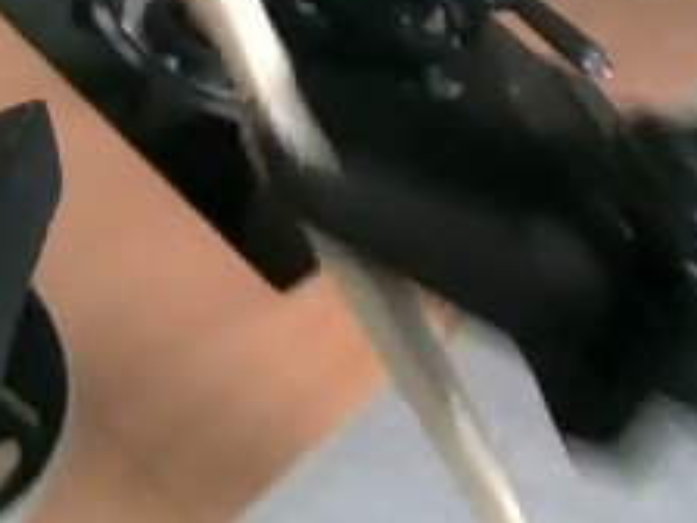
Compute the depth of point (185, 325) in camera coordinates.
Roughly 689 mm.
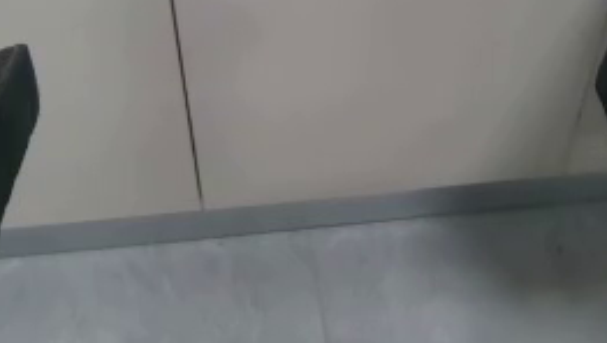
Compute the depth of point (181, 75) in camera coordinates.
Roughly 723 mm.
